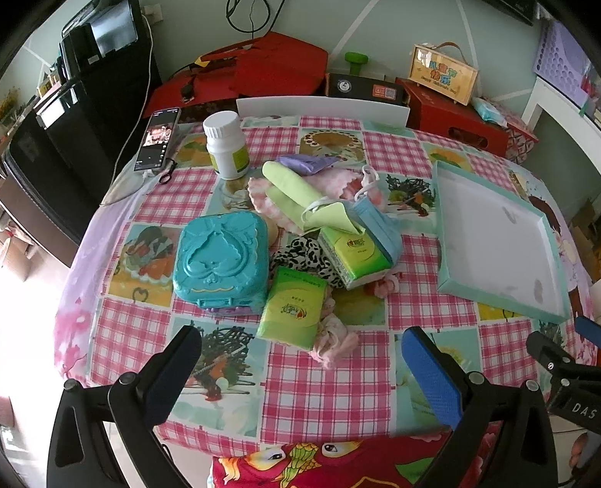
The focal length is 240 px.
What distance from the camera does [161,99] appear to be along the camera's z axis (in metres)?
0.496

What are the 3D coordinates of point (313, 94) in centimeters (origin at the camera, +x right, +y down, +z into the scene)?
(2.9, -34.2, 46.1)

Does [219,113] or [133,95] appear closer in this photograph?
[219,113]

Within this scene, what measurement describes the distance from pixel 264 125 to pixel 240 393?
0.455 metres

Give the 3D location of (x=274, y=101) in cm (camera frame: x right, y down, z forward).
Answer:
(-5.8, -32.9, 47.0)

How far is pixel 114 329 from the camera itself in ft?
0.717

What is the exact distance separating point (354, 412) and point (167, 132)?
1.802 feet

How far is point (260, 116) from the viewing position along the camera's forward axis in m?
0.457

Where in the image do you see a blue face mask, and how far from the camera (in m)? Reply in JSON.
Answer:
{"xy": [378, 223], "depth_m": 0.232}

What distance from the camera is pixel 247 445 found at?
15.8cm

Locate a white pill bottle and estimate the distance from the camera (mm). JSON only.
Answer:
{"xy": [226, 144], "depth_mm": 294}

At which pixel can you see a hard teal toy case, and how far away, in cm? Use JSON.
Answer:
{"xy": [221, 261], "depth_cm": 17.4}

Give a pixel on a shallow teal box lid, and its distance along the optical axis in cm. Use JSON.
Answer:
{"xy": [493, 303], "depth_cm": 21.7}

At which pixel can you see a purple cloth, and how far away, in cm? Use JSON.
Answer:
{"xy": [305, 163], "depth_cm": 29.6}

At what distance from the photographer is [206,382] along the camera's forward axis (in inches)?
7.65

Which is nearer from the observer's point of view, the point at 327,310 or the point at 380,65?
the point at 327,310

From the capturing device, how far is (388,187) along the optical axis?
33.6 cm

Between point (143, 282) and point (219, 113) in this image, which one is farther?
point (219, 113)

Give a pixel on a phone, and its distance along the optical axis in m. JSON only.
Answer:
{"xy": [158, 138], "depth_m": 0.386}

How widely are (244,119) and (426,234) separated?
42.1 cm

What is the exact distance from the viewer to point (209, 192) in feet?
1.112

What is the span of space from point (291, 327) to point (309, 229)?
0.346ft

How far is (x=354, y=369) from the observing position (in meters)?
0.202
